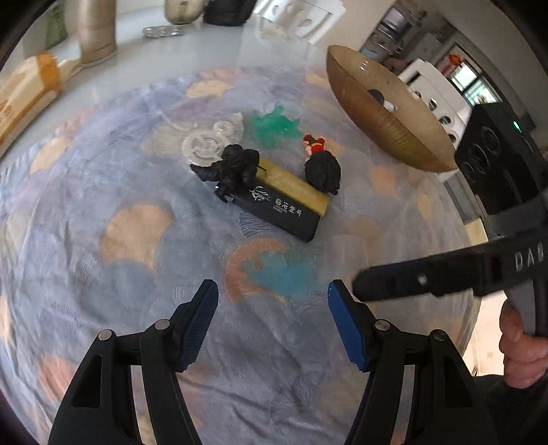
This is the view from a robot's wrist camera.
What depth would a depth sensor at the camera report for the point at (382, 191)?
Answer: Approximately 21.9 cm.
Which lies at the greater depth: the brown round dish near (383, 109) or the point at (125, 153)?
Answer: That would be the brown round dish near (383, 109).
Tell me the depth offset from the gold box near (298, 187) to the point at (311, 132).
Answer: My estimate is 4.8 cm.
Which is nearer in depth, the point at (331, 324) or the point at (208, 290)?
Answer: The closer one is the point at (208, 290).
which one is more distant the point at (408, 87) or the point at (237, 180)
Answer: The point at (408, 87) lies farther out.
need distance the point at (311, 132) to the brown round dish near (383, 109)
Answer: Straight line: 8.5 cm.
